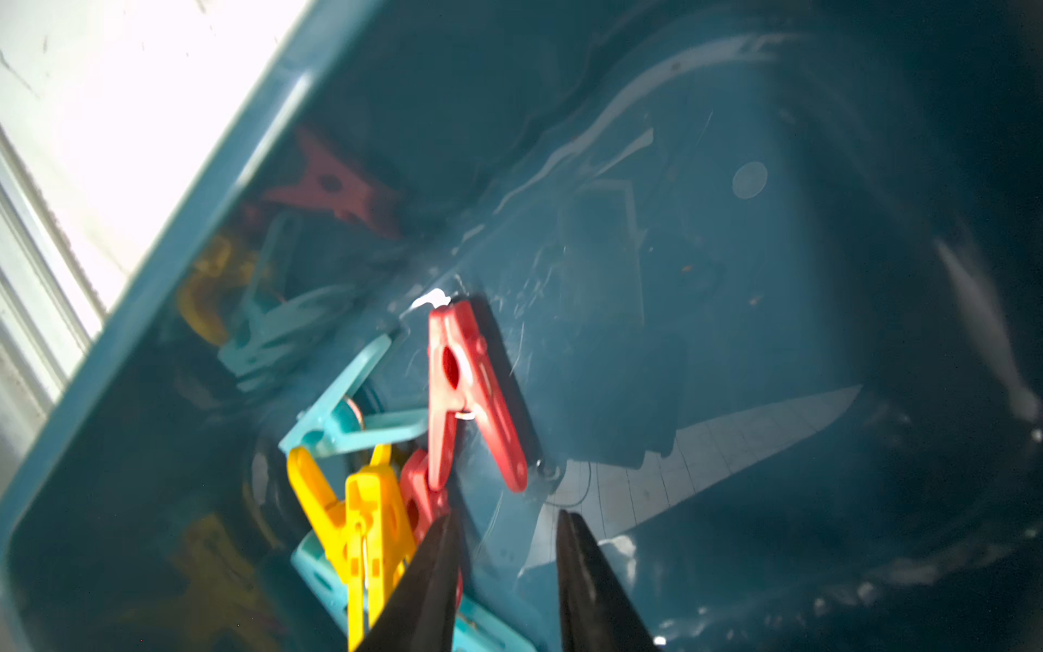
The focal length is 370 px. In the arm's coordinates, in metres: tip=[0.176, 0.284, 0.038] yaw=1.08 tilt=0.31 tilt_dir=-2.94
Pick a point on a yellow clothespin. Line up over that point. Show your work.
Yellow clothespin: pixel (364, 533)
Where the gripper would land: (523, 490)
Gap right in the image ≈ -0.044 m
Gap up in the image ≈ -0.007 m
Image right, in the arm's axes = (cos(yaw), sin(yaw)) = (cos(1.08), sin(1.08)) = (0.471, 0.882)
Image up, in the arm's axes = (-sin(yaw), cos(yaw)) = (-0.882, 0.471)
Move = gap right × image right + gap up × image up = -0.044 × (0.471, 0.882) + (-0.007) × (-0.882, 0.471) = (-0.015, -0.042) m
New position = tip + move = (0.176, 0.284) + (-0.015, -0.042) = (0.161, 0.242) m
Length of the move = √((-0.015)² + (-0.042)²) = 0.045 m
Lined up before moving (within 0.02 m)? 0.045 ≥ 0.02, so no
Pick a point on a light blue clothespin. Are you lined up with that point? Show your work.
Light blue clothespin: pixel (327, 433)
Where the gripper would land: (523, 490)
Gap right in the image ≈ -0.064 m
Gap up in the image ≈ 0.012 m
Image right, in the arm's axes = (cos(yaw), sin(yaw)) = (cos(1.08), sin(1.08)) = (0.471, 0.882)
Image up, in the arm's axes = (-sin(yaw), cos(yaw)) = (-0.882, 0.471)
Move = gap right × image right + gap up × image up = -0.064 × (0.471, 0.882) + 0.012 × (-0.882, 0.471) = (-0.041, -0.051) m
New position = tip + move = (0.176, 0.284) + (-0.041, -0.051) = (0.135, 0.233) m
Length of the move = √((-0.041)² + (-0.051)²) = 0.065 m
Lined up (within 0.02 m)? 0.065 ≥ 0.02, so no
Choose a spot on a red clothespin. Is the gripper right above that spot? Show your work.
Red clothespin: pixel (465, 388)
Where the gripper would land: (523, 490)
Gap right in the image ≈ -0.017 m
Gap up in the image ≈ 0.030 m
Image right, in the arm's axes = (cos(yaw), sin(yaw)) = (cos(1.08), sin(1.08)) = (0.471, 0.882)
Image up, in the arm's axes = (-sin(yaw), cos(yaw)) = (-0.882, 0.471)
Move = gap right × image right + gap up × image up = -0.017 × (0.471, 0.882) + 0.030 × (-0.882, 0.471) = (-0.034, -0.001) m
New position = tip + move = (0.176, 0.284) + (-0.034, -0.001) = (0.142, 0.283) m
Length of the move = √((-0.034)² + (-0.001)²) = 0.034 m
Lined up (within 0.02 m)? 0.034 ≥ 0.02, so no
